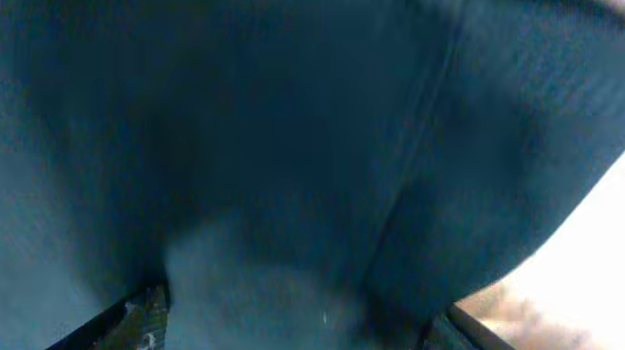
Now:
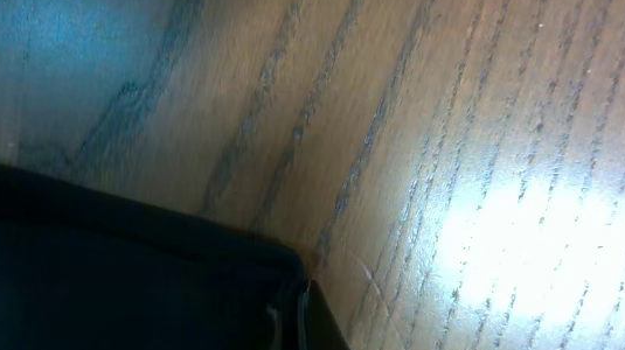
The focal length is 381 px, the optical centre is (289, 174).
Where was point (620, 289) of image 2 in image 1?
out of view
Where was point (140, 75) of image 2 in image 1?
out of view
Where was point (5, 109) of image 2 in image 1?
out of view
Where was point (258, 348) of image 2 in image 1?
on the gripper
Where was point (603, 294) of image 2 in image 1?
out of view
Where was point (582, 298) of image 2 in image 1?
out of view
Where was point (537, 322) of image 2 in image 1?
out of view
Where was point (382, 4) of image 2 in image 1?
out of view
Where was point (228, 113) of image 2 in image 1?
out of view
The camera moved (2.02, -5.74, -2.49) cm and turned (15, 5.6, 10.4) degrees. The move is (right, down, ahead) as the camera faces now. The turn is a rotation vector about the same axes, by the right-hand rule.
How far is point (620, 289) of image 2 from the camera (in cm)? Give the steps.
Match in image 1: out of view, so can't triangulate
Depth by eye: about 8.6 cm
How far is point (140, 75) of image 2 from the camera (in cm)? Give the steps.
Match in image 1: out of view, so can't triangulate
Depth by eye: about 8.7 cm
